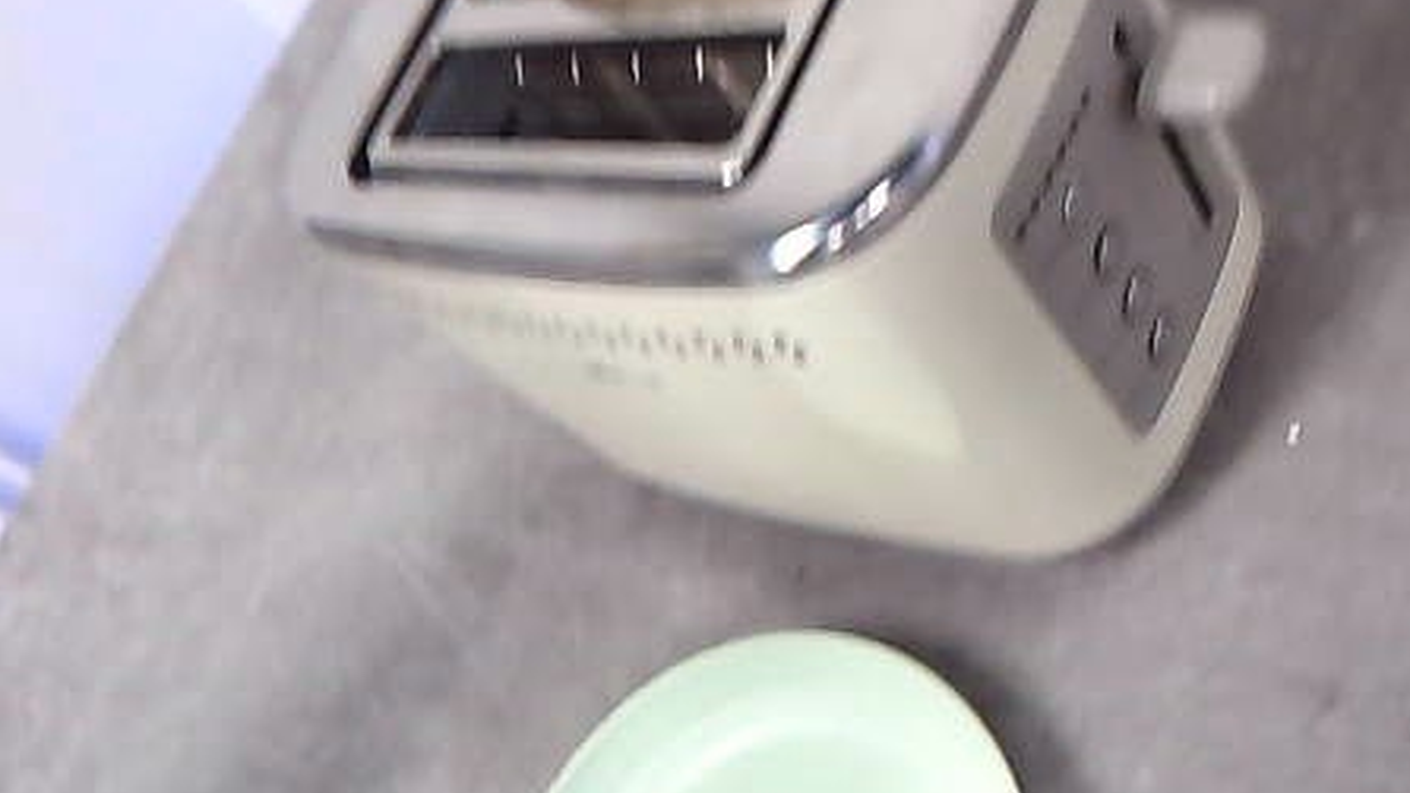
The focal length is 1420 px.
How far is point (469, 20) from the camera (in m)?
0.426
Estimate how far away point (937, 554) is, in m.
0.487
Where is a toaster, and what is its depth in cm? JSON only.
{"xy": [861, 251], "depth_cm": 31.5}
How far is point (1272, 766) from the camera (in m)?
0.395
